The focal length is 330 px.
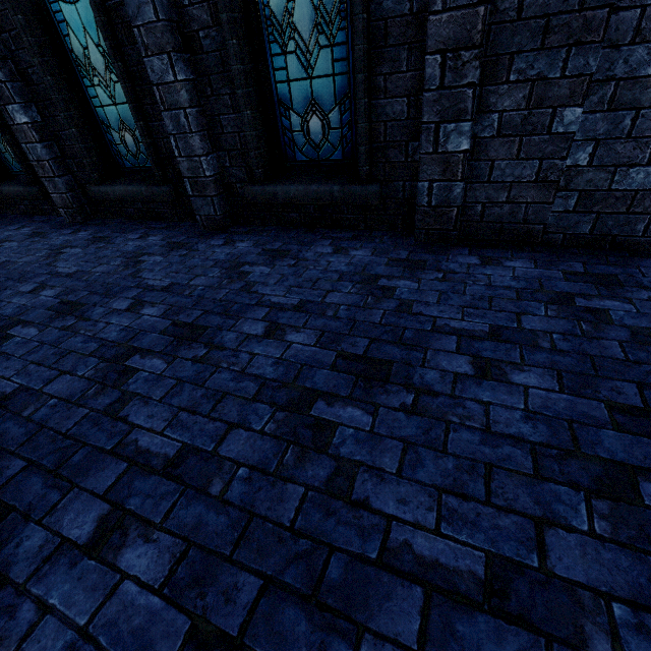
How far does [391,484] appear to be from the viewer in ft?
4.87

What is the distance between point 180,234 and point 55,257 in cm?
162

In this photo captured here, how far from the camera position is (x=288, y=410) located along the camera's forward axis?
6.19 ft

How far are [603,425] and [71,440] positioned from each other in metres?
2.85

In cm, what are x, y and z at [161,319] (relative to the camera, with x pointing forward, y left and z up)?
(282, 142, 5)

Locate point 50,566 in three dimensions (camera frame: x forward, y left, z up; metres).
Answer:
(1.36, 1.15, -1.00)

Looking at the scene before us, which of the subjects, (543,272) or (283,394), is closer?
(283,394)

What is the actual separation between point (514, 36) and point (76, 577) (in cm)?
417

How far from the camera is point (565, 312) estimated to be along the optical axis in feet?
7.70

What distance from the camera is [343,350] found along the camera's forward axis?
2.26 m

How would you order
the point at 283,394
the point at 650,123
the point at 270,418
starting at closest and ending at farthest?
the point at 270,418 < the point at 283,394 < the point at 650,123

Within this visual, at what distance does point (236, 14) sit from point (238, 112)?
82 cm

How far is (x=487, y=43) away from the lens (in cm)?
252

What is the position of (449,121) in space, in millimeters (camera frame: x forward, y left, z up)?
(2848, -1081, 1784)

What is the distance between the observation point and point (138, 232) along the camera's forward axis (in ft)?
15.9

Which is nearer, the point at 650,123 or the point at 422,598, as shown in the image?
the point at 422,598

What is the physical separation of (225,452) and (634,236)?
376cm

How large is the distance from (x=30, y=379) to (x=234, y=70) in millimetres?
3435

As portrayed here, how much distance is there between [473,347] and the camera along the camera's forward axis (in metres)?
2.15

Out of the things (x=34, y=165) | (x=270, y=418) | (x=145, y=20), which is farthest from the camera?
(x=34, y=165)

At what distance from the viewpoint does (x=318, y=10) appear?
3.13 metres

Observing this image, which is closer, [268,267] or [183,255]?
[268,267]

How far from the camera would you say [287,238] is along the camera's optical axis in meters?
4.05
